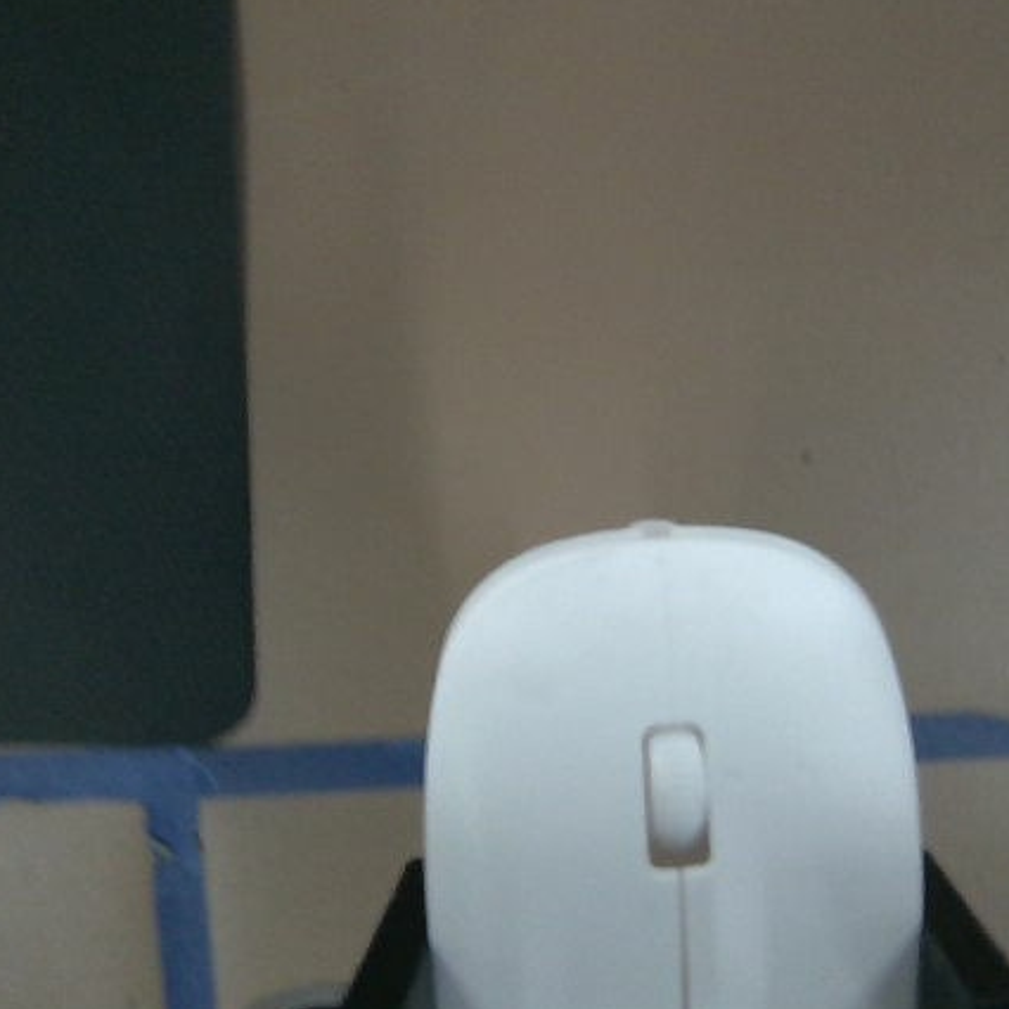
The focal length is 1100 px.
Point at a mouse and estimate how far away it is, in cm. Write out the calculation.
Location: (676, 801)
Edges: (427, 800), (917, 800)
Size in pixels = 917 - 427 = 490 px
Actual size ≈ 6.1 cm
Depth = focal length · actual size / size in pixels = 1100 · 6.1 / 490 = 13.7 cm
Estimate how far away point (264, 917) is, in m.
0.21
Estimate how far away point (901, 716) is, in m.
0.14
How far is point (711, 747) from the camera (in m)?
0.13
